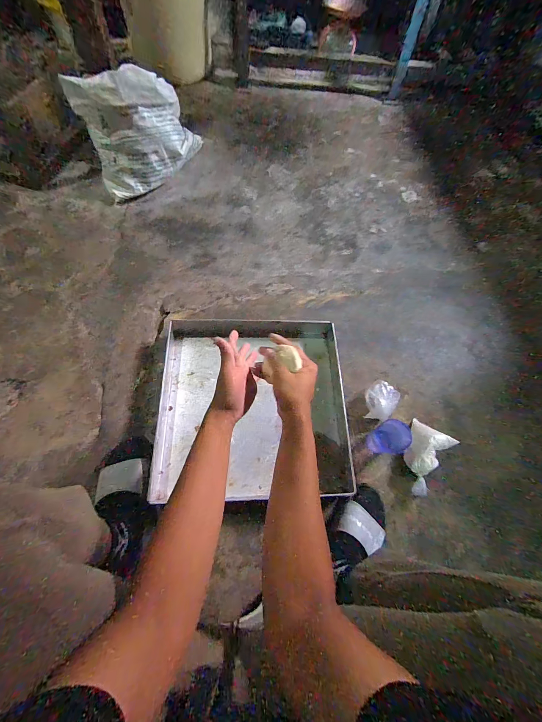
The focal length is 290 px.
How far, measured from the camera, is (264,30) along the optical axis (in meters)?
1.316

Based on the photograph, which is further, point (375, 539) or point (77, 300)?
point (77, 300)

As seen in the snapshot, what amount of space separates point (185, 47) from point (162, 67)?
0.416 feet

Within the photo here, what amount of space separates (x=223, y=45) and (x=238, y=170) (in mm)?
721

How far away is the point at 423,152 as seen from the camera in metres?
1.208

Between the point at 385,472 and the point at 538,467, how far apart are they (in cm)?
28.4

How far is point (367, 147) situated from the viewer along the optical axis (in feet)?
3.951

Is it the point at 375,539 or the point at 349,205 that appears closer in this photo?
the point at 375,539

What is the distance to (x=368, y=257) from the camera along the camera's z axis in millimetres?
997

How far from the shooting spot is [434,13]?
1.133 m

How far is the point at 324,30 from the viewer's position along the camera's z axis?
1327 millimetres

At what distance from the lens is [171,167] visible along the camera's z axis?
99.0 cm

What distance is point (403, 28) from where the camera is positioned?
48.98 inches

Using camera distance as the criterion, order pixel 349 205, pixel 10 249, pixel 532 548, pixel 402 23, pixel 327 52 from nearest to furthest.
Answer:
1. pixel 532 548
2. pixel 10 249
3. pixel 349 205
4. pixel 402 23
5. pixel 327 52

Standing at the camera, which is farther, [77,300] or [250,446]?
[77,300]

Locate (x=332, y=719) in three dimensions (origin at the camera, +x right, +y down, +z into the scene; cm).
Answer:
(5.9, 34.7, 27.7)

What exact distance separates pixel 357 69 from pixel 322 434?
1.749 meters

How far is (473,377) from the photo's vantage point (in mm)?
760

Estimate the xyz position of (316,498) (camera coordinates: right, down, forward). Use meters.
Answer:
(0.067, 0.200, 0.415)

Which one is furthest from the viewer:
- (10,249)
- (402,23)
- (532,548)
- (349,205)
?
(402,23)

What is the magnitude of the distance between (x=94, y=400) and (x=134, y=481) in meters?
0.258

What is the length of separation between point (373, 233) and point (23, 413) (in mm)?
1194

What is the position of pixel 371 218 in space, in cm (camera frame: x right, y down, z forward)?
(37.6, -53.4, 107.1)
